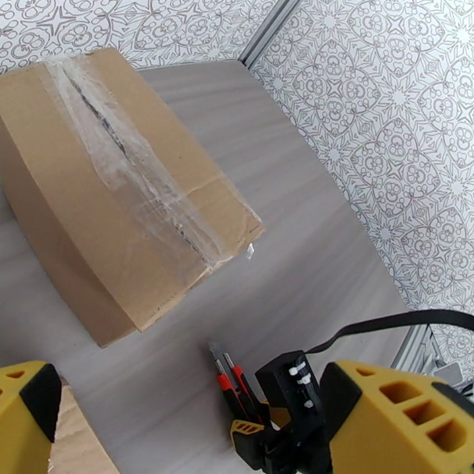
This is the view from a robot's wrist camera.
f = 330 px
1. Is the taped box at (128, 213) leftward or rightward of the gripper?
left
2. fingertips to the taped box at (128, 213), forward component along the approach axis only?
13.9 cm
